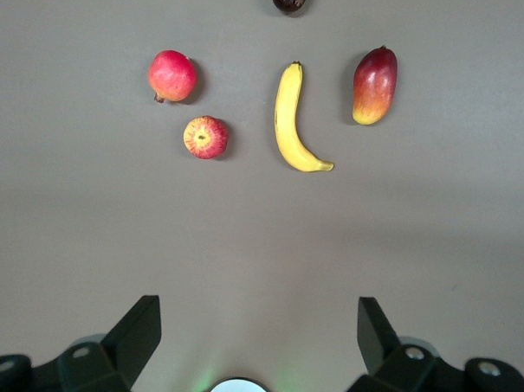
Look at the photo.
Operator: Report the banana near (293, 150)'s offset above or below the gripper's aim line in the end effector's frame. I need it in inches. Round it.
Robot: The gripper should go 4 inches up.
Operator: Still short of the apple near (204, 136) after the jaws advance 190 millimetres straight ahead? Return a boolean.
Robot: True
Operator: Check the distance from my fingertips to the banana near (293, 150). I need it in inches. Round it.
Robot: I estimate 17 inches.
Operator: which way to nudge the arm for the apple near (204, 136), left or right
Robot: Left, judging by the image.
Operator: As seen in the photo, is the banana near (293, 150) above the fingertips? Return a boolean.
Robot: True.
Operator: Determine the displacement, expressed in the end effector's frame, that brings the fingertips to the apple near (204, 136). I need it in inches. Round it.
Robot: Move 4 inches left, 4 inches up and 16 inches forward.
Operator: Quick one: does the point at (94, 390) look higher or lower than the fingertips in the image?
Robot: The point at (94, 390) is lower in the image.
